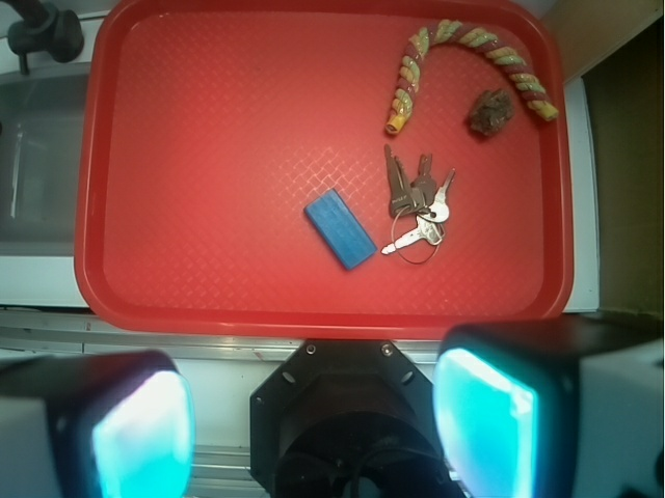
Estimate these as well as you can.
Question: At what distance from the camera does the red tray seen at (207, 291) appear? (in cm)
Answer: 28.7

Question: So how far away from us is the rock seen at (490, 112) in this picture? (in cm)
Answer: 27.3

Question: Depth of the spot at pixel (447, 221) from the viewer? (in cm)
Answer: 29.1

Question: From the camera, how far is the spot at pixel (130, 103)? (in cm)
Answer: 29.4

